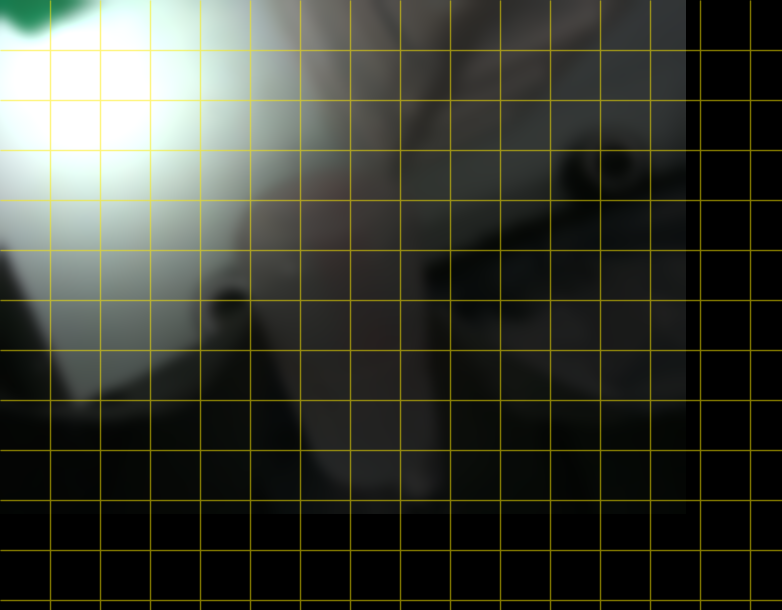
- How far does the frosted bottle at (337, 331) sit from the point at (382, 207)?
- About 0.034 m
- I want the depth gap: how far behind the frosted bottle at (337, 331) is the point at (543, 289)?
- About 0.256 m
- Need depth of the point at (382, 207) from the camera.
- About 0.118 m
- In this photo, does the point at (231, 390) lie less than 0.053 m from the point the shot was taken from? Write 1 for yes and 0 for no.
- 0
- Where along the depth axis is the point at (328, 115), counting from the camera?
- About 0.409 m
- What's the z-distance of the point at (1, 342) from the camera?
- About 0.371 m
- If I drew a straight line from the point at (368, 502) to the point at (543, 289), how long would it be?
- About 0.216 m
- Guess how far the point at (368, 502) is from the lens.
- About 0.327 m
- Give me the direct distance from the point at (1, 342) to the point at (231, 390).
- About 0.372 m
